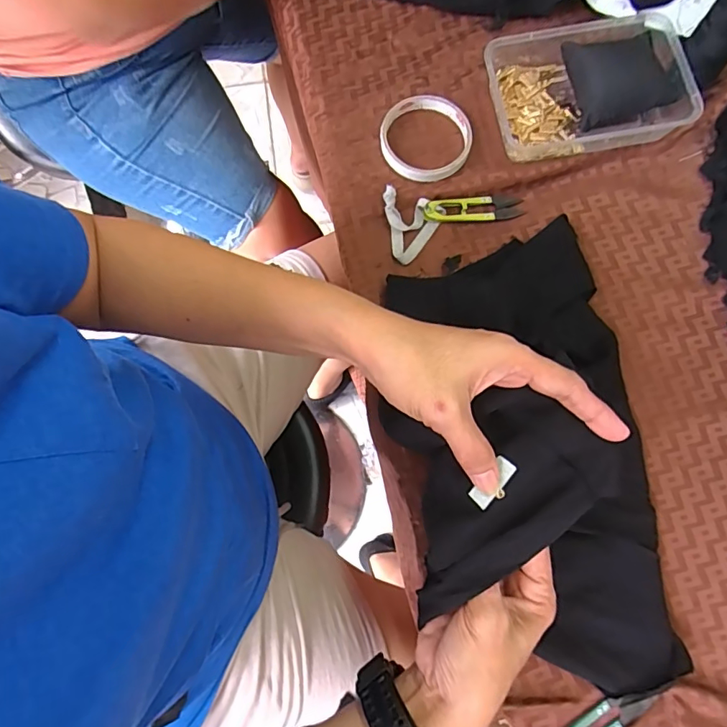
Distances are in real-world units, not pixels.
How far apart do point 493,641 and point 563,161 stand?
1.339ft

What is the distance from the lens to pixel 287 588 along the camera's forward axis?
48.2cm

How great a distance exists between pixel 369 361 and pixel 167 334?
0.567ft

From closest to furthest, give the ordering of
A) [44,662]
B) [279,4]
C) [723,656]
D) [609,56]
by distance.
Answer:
[44,662] → [723,656] → [609,56] → [279,4]

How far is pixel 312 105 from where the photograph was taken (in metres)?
0.469

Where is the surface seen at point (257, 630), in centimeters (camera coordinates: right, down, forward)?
(-10.3, 26.0, 46.5)

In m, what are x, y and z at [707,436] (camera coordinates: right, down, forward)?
(0.297, 0.063, 0.412)

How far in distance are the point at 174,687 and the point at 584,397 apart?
13.46 inches

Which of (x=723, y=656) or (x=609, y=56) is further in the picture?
(x=609, y=56)

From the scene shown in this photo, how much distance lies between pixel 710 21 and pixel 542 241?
232 millimetres

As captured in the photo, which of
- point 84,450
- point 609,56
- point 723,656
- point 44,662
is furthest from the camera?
point 609,56

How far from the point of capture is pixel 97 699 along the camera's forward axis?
0.736ft

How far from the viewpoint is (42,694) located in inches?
8.39

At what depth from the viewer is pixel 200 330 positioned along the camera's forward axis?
33.3 cm

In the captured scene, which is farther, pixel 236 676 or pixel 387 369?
pixel 236 676

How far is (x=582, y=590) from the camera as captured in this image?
377mm

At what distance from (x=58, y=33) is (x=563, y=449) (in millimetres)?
652

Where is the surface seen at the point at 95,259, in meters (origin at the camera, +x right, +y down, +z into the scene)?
(-0.178, -0.069, 0.317)

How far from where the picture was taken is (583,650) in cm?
36.8

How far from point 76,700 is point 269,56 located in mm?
906

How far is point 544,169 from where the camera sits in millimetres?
451

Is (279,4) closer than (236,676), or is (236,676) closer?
(236,676)

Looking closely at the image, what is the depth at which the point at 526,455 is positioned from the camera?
0.937ft
